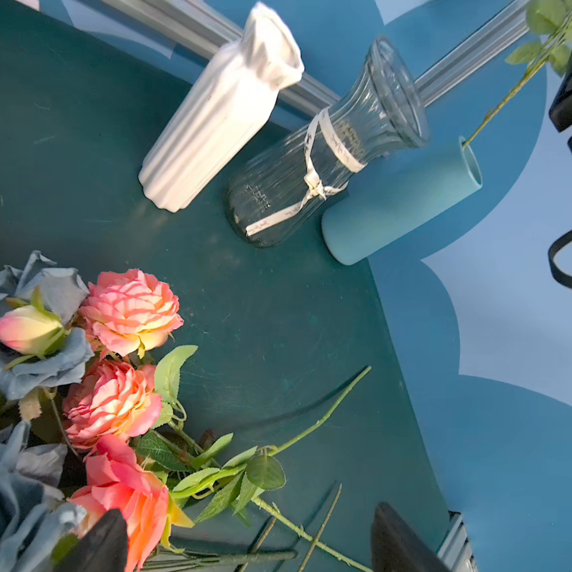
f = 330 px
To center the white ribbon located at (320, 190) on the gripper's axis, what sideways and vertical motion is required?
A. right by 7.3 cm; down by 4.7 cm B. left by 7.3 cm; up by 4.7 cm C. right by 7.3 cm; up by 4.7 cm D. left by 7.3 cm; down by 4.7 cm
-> C
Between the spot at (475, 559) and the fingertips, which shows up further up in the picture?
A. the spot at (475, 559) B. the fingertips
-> B
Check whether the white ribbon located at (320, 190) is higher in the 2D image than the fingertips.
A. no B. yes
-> B
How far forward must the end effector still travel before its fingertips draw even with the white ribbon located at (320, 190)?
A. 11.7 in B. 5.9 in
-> A
